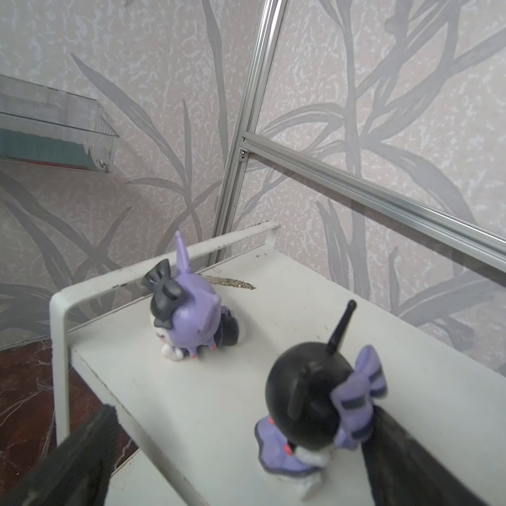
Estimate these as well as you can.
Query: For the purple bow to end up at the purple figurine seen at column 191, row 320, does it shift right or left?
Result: left
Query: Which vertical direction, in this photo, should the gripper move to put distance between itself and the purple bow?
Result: down
